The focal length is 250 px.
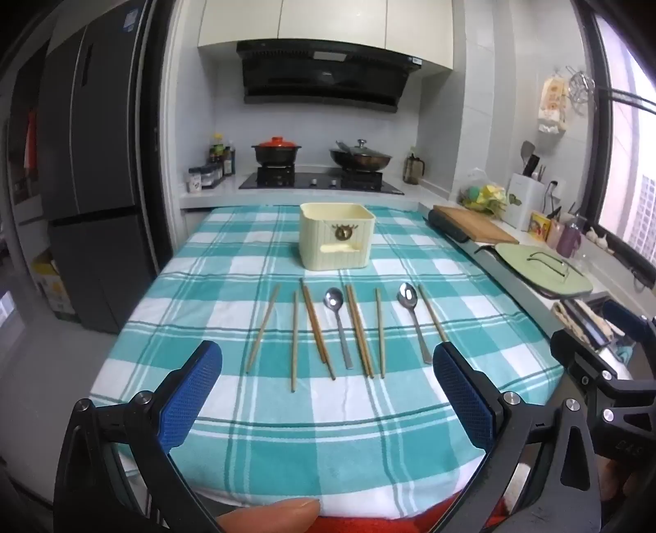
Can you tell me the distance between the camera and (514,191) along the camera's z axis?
2.837ft

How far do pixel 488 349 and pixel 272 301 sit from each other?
1.353 ft

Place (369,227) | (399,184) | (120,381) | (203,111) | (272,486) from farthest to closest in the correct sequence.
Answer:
(399,184), (203,111), (369,227), (120,381), (272,486)

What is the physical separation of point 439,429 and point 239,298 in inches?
16.01

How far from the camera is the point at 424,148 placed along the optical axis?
1312 mm

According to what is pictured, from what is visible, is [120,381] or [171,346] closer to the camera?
[120,381]

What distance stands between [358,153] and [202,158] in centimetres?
77.8

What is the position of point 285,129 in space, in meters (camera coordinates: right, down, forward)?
(-0.234, -0.826, 1.299)

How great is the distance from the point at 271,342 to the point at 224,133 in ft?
4.49

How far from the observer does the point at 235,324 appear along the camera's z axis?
40.4 cm

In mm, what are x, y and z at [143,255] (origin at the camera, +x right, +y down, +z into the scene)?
(-810, -72, 915)

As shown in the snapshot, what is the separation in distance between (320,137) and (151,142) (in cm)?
95.5

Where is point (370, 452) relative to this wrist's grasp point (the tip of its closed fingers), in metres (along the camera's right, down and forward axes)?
(0.051, 0.171, 0.102)

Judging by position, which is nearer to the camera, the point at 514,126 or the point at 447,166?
the point at 514,126

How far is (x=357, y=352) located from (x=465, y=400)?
308 mm

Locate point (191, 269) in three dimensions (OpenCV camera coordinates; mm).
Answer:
(-315, -4, 535)

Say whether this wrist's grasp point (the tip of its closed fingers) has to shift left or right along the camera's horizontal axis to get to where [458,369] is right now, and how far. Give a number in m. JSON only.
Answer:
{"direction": "right", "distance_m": 0.052}

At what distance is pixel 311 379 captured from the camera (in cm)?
32.4

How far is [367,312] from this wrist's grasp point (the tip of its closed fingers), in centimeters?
34.2

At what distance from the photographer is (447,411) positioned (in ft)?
0.90

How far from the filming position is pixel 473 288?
552 mm

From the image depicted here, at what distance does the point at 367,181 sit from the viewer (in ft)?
3.90

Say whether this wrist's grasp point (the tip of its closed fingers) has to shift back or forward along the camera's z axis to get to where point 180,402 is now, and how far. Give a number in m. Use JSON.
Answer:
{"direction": "back", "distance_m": 0.062}

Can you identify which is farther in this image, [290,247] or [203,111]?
[203,111]

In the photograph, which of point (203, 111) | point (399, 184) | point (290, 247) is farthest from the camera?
point (399, 184)

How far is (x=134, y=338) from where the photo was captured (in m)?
0.34

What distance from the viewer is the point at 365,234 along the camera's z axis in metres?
0.56
